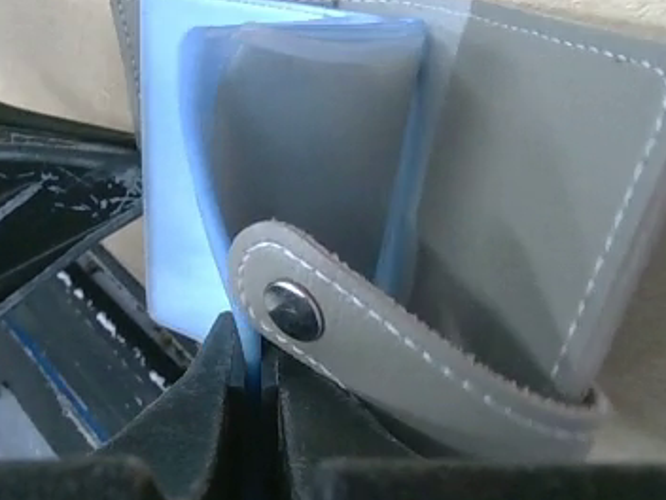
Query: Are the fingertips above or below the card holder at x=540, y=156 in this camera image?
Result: below
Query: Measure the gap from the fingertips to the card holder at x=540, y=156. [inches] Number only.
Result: 2.5
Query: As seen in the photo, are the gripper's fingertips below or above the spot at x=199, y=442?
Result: above
